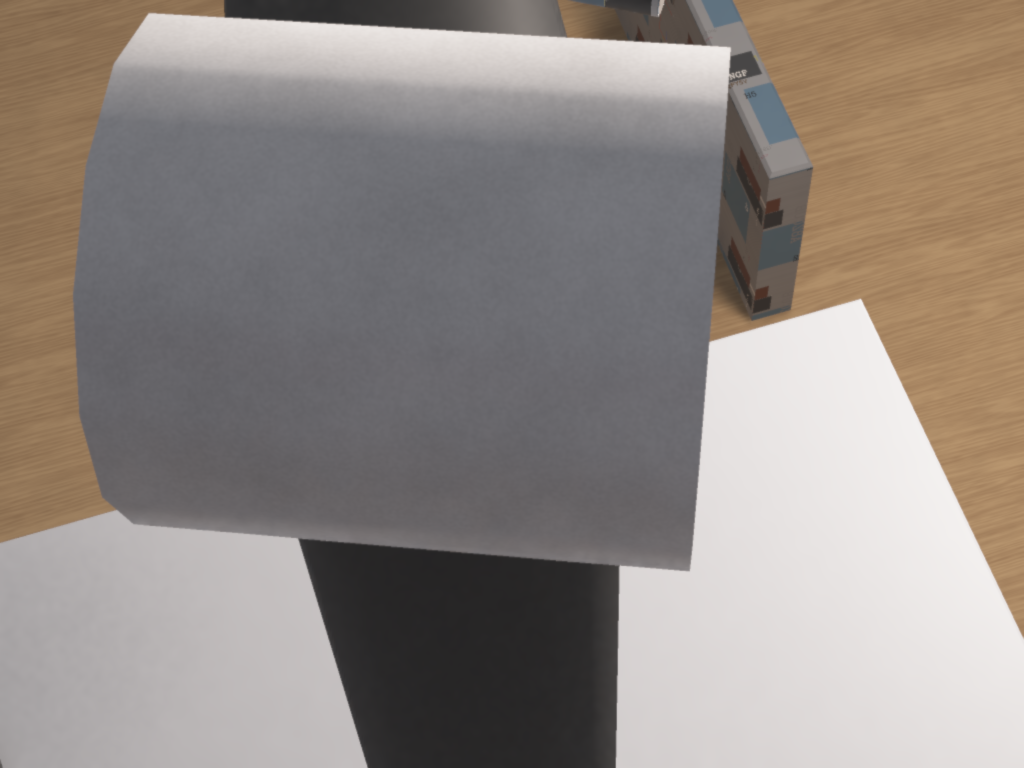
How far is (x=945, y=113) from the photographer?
225.9 cm

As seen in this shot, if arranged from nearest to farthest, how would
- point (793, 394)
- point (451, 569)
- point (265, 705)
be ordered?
point (451, 569)
point (265, 705)
point (793, 394)

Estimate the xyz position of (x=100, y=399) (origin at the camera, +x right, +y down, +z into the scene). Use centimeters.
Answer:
(-6.6, 0.2, 30.3)

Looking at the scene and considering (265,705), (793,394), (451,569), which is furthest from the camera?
(793,394)

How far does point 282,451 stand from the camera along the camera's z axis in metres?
0.305

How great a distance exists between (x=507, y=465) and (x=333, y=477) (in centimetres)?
3.0

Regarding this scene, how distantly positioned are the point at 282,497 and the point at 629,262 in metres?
0.072

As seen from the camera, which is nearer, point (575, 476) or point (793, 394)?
point (575, 476)

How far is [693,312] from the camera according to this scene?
288 millimetres

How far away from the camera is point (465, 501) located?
1.014 feet

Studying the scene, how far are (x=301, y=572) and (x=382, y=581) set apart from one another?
1.987ft

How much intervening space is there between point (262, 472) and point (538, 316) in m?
0.055

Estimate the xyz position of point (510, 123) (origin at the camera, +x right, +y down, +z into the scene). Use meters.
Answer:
(0.000, -0.041, 0.299)

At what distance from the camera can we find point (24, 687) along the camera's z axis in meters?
0.938

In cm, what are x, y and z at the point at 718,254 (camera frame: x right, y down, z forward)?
(23.8, -14.9, 217.0)

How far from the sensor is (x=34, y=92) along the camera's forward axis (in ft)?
7.664

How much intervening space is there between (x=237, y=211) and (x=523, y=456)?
0.059 metres

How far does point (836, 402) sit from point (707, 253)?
726mm

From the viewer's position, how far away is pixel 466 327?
29.2cm

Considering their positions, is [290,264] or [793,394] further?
[793,394]

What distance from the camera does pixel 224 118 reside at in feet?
0.991

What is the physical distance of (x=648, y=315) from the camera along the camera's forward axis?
0.948 feet

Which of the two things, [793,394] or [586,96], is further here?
[793,394]
